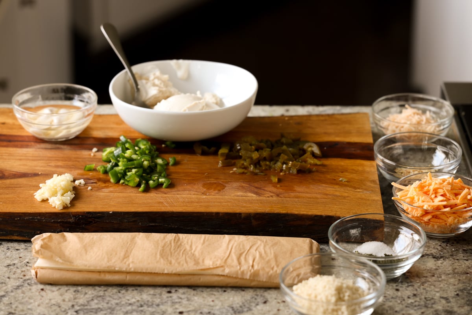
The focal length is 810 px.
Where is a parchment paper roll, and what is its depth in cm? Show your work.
Position in the image: (163, 258)
Endpoints: (36, 256), (317, 251)
Apparent size = √((317 - 36)² + (256 - 251)²) = 281 px
Physical size ≈ 24.3 cm
Distance = focal length × physical size / apparent size = 810 × 24.3 / 281 = 70.0 cm
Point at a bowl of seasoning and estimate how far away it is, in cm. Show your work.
Position in the image: (379, 241)
Endpoints: (328, 230), (423, 249)
Apparent size = √((423 - 328)² + (249 - 230)²) = 97 px
Physical size ≈ 8.7 cm
Distance = focal length × physical size / apparent size = 810 × 8.7 / 97 = 72.6 cm
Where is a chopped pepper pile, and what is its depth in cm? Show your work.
Position in the image: (265, 155)
Endpoints: (195, 151), (320, 156)
Apparent size = √((320 - 195)² + (156 - 151)²) = 125 px
Physical size ≈ 13.0 cm
Distance = focal length × physical size / apparent size = 810 × 13.0 / 125 = 84.2 cm
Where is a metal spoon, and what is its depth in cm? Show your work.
Position in the image: (120, 54)
Endpoints: (106, 23), (146, 108)
Apparent size = √((146 - 106)² + (108 - 23)²) = 94 px
Physical size ≈ 10.6 cm
Distance = focal length × physical size / apparent size = 810 × 10.6 / 94 = 91.3 cm
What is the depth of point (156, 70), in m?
0.939
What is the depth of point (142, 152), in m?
0.832
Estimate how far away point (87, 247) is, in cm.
70.6
